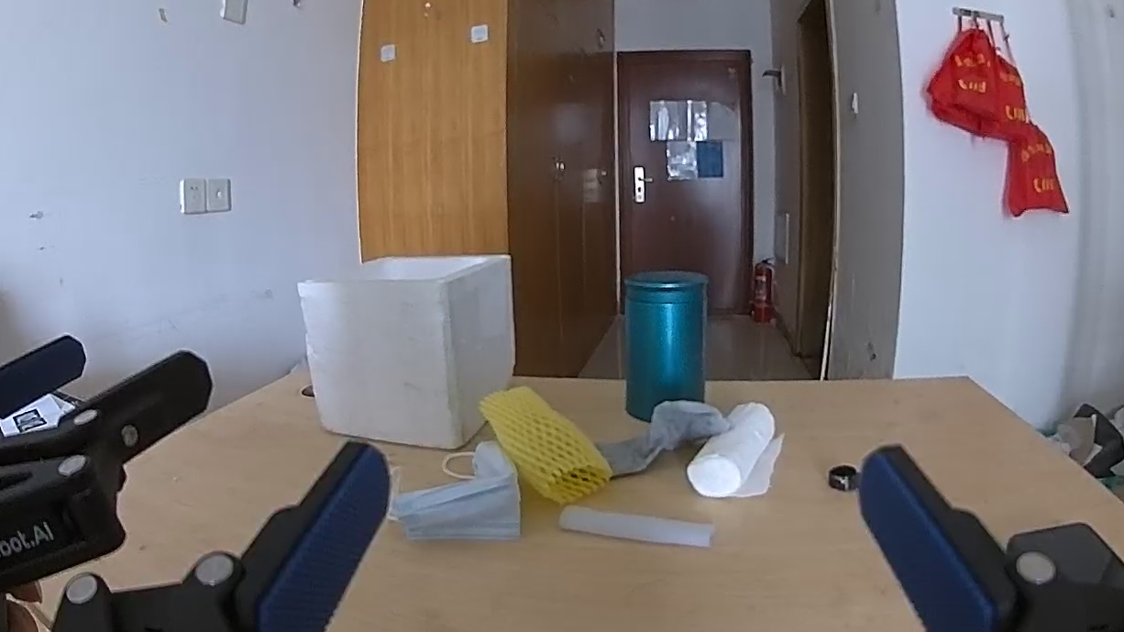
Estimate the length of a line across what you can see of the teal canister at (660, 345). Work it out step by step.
Actual size ≈ 7.8 cm
Opposite edges: (626, 345), (704, 345)
Size in pixels = 704 - 626 = 78 px
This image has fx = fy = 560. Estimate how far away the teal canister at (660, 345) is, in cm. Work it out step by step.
Depth = focal length × actual size / size in pixels = 560 × 7.8 / 78 = 56.0 cm
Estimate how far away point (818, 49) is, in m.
2.833
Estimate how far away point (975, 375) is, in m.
1.597
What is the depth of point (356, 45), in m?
1.746
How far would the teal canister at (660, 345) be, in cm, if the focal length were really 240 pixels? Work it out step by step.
Depth = focal length × actual size / size in pixels = 240 × 7.8 / 78 = 24.0 cm
